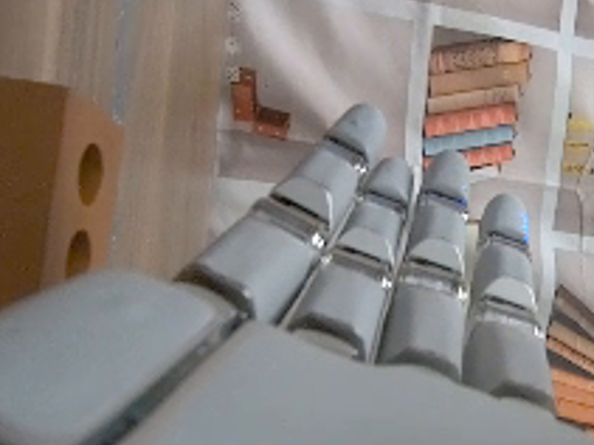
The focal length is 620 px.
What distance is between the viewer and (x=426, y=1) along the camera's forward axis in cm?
62.1

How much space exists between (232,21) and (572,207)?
1.278ft

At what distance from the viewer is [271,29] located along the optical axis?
63.3 cm

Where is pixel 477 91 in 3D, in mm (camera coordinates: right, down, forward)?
(188, -127, 628)

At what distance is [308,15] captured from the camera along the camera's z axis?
63.0 cm

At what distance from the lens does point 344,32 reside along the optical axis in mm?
629

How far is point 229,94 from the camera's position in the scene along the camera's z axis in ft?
2.103

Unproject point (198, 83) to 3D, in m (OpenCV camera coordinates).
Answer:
(-0.071, -0.104, 0.546)

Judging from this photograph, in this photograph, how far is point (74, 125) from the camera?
0.231 metres

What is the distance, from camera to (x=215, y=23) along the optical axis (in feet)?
1.926

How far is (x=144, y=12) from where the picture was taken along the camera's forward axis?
409 millimetres

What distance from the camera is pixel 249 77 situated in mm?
638

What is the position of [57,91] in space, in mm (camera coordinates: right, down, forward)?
(-69, -38, 223)
